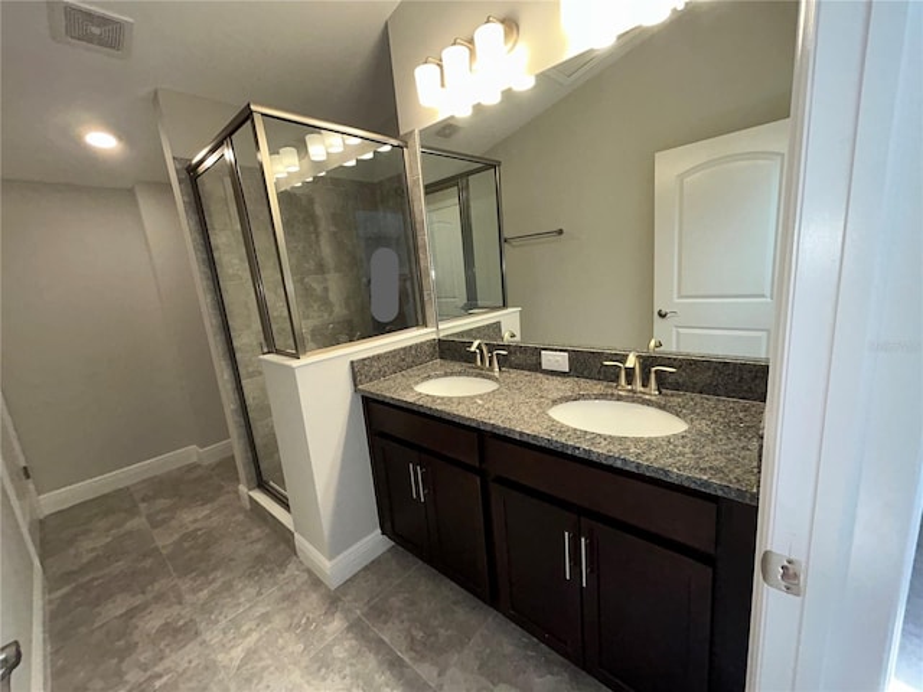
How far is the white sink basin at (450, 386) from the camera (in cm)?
175.5
